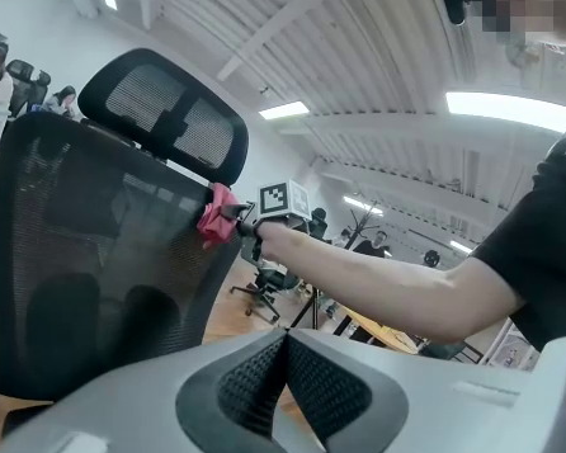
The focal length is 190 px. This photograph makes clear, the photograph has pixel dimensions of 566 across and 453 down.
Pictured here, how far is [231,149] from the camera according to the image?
1.263 ft

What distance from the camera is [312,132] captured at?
3393mm

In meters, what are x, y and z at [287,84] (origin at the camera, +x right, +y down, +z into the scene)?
(0.073, -2.320, 2.758)

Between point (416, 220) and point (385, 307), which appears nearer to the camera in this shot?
point (385, 307)

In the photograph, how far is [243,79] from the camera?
10.305 ft

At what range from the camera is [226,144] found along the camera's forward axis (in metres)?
0.379

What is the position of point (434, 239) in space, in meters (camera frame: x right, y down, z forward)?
(3.572, 0.258, 3.845)

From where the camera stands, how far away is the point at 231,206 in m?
0.388

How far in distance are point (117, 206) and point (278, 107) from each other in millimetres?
2793

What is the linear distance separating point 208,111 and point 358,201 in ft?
14.981

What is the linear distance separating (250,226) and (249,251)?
0.054m

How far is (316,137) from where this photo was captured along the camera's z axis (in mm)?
3849

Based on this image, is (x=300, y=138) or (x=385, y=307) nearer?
(x=385, y=307)

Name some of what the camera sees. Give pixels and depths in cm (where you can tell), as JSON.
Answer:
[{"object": "cloth", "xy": [215, 212], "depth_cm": 38.5}, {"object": "backrest", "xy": [84, 263]}]

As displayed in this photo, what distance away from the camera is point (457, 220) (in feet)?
10.432

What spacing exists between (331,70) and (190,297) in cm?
279.9

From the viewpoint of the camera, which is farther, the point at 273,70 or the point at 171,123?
the point at 273,70

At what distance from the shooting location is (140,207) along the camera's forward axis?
28.7 cm
